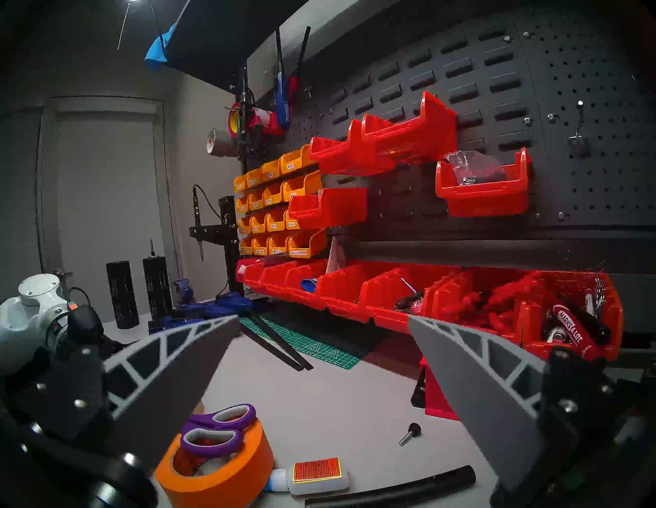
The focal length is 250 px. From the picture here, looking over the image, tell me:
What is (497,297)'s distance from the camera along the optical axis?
28.6 cm

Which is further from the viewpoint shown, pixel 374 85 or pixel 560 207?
pixel 374 85

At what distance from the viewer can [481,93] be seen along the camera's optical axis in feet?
1.217

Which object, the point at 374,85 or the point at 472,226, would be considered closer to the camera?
the point at 472,226

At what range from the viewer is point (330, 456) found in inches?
9.67

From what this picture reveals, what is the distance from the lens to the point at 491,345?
0.231 ft

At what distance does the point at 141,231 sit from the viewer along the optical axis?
6.519ft

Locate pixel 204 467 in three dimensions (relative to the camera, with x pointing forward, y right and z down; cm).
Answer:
(22.7, -13.1, 23.6)

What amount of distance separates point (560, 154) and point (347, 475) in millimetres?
498

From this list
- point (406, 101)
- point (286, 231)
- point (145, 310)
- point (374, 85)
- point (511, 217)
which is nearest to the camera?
point (511, 217)

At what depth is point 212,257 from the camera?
1704 millimetres

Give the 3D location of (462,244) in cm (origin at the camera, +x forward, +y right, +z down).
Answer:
(44.2, 25.6, -1.3)

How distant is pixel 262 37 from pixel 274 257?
74.9cm

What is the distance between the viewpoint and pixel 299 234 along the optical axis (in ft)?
2.281

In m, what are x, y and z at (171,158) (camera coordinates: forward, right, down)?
(2.134, -1.393, -0.857)

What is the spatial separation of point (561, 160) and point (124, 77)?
2928 millimetres

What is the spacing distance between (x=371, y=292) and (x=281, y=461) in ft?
0.830

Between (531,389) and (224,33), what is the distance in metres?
1.037

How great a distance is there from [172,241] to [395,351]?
7.546ft

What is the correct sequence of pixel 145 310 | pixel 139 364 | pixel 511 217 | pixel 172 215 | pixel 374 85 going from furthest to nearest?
pixel 172 215
pixel 145 310
pixel 374 85
pixel 511 217
pixel 139 364

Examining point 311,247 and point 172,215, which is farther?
point 172,215

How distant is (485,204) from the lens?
0.907ft

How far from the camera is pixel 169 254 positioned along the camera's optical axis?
215.8cm
